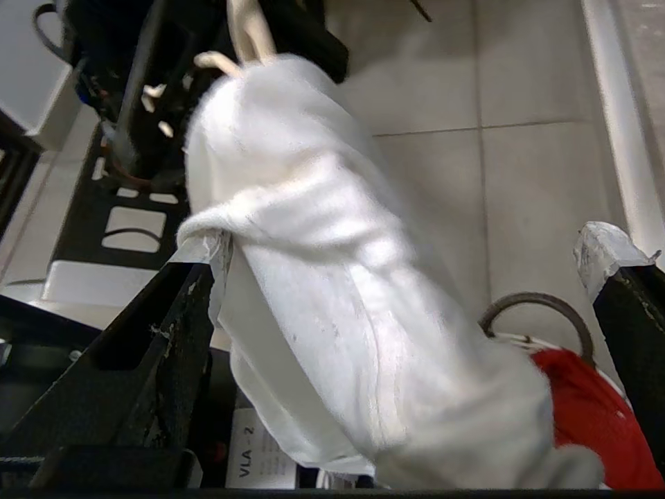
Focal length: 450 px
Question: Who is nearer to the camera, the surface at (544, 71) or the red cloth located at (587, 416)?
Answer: red cloth located at (587, 416)

